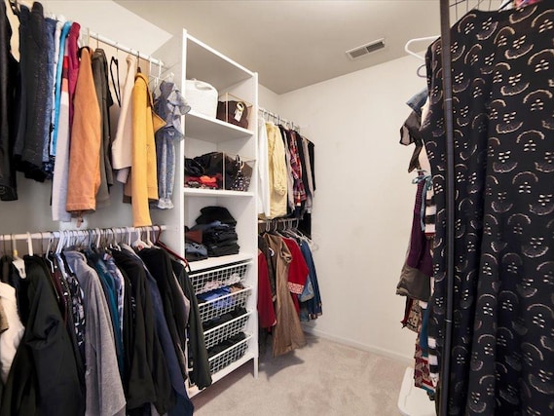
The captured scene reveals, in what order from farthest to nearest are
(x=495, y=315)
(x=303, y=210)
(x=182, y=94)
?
(x=303, y=210) → (x=182, y=94) → (x=495, y=315)

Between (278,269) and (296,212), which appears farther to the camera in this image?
(296,212)

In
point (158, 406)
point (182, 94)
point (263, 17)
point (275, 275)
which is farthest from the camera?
point (275, 275)

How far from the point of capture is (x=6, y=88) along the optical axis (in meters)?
0.85

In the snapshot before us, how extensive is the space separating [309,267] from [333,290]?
419 mm

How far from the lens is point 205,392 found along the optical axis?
5.42 feet

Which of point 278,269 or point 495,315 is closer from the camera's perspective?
point 495,315

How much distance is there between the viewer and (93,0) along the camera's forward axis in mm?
1409

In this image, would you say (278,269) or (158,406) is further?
(278,269)

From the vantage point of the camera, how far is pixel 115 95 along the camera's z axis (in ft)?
4.18

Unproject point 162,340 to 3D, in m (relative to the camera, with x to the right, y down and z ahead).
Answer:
(-0.51, 0.58, 1.09)

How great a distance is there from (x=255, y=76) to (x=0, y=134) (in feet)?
4.68

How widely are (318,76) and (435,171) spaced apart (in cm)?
204

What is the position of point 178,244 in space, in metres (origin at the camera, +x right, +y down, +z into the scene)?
(-0.54, 0.20, 1.36)

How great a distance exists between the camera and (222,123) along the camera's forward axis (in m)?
1.58

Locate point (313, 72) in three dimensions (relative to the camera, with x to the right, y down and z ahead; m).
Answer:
(0.32, -1.22, 2.30)

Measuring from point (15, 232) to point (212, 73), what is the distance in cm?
145

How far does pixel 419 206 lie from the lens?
98cm

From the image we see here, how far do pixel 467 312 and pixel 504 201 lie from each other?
0.86 ft

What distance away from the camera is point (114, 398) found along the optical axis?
2.89ft

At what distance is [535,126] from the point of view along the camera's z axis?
1.69ft

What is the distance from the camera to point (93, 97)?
1.00 metres

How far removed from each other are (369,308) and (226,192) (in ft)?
5.26
